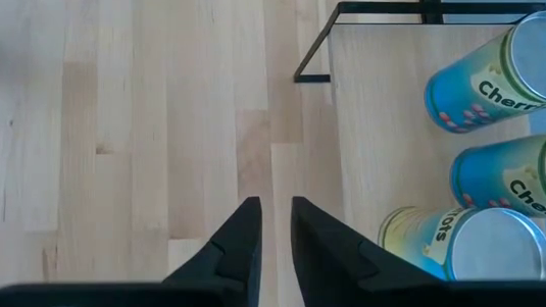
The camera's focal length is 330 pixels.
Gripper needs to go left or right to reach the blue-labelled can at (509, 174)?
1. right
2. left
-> 1
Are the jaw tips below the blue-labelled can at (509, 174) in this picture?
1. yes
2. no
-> 1
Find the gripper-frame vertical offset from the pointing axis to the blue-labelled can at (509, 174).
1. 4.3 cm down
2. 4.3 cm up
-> 1
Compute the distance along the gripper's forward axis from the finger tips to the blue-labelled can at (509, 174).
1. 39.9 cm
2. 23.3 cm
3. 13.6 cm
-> 3
